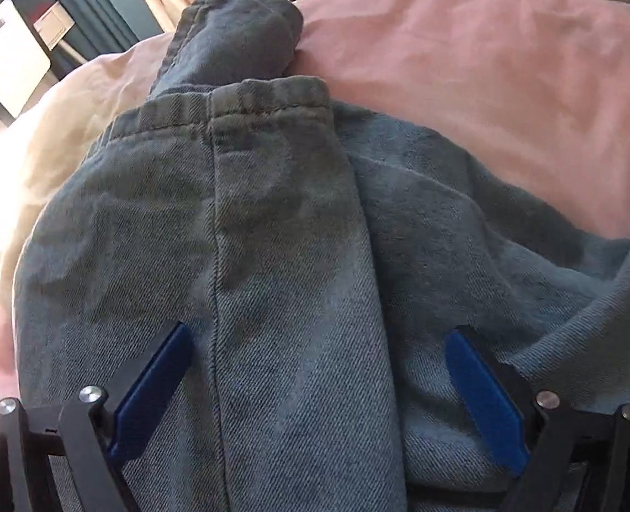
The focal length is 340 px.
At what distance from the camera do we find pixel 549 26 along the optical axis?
137 mm

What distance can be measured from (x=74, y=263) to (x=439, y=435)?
0.143 metres

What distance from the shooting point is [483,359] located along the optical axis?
0.084 m

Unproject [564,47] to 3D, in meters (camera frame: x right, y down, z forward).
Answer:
(0.152, -0.122, 0.132)

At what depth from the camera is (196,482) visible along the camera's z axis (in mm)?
87

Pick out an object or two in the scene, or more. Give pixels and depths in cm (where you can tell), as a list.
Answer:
- pink bed cover (511, 67): 14.0 cm
- white chair (8, 61)

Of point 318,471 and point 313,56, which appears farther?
point 313,56

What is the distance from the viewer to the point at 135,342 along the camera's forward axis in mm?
101

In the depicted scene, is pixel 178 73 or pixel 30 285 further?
pixel 178 73

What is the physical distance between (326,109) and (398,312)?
83mm

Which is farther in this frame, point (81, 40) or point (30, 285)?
point (81, 40)

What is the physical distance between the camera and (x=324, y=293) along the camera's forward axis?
0.340 feet

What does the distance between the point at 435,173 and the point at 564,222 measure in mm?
57

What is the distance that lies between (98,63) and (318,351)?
0.352 metres

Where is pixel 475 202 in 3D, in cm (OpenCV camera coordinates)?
(5.7, -1.8, 10.9)

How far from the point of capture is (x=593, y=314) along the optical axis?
8.2 cm

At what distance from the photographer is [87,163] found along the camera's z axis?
123 millimetres

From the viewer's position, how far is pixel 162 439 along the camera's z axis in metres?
0.092
